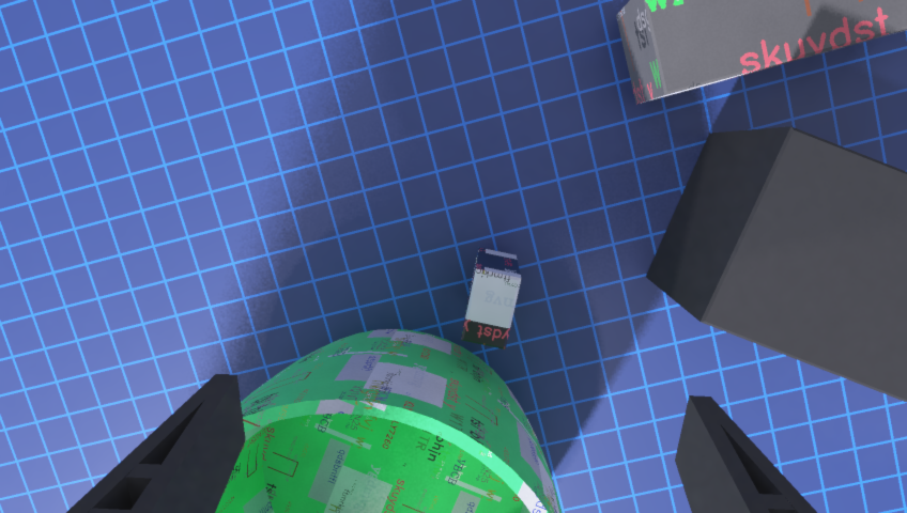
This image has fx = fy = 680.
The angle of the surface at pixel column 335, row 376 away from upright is 1 deg.
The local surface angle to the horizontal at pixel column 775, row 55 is 1 deg.
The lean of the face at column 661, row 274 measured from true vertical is 0 deg.
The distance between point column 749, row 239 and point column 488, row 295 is 8 centimeters.
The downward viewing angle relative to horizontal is 81 deg.
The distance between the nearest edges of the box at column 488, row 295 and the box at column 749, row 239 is 5 centimeters.
